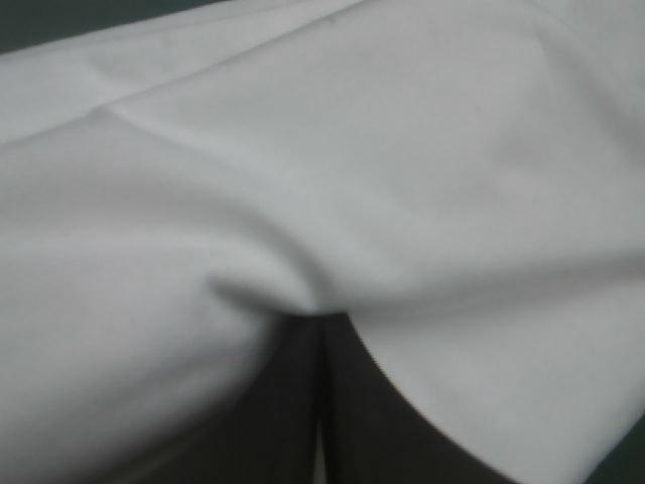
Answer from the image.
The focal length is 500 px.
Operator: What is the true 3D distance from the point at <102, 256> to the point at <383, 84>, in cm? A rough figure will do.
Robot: They're about 9 cm apart.
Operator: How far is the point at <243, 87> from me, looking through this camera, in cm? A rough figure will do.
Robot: Maybe 13 cm.
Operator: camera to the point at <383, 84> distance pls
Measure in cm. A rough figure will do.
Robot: Roughly 14 cm.
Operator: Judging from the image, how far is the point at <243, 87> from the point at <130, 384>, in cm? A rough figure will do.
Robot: roughly 7 cm
